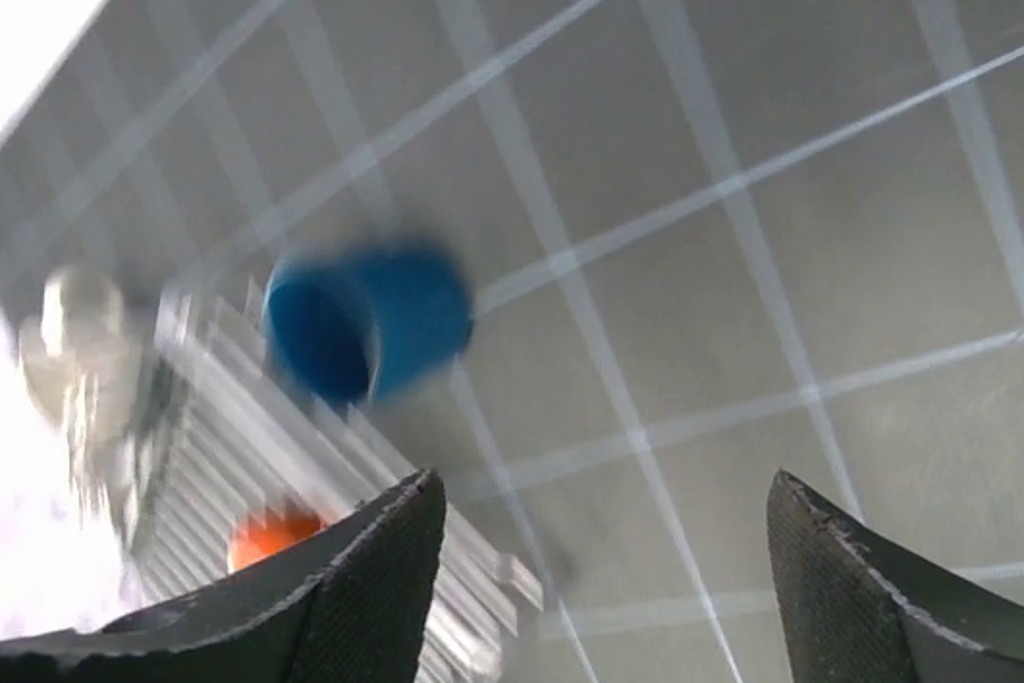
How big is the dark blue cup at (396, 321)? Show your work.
True span: about 11.3 cm
Edge pixels: (271, 340), (469, 310)
Span in the image = sqrt((469 - 271)^2 + (340 - 310)^2) = 200 px
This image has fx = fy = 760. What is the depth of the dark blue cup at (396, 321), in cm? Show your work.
Distance from the camera = focal length * true span / span in the image = 760 * 11.3 / 200 = 42.9 cm
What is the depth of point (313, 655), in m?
0.086
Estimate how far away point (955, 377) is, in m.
0.339
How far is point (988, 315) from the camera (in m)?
0.325
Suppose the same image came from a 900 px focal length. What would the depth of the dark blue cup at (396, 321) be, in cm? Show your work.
Distance from the camera = focal length * true span / span in the image = 900 * 11.3 / 200 = 50.9 cm
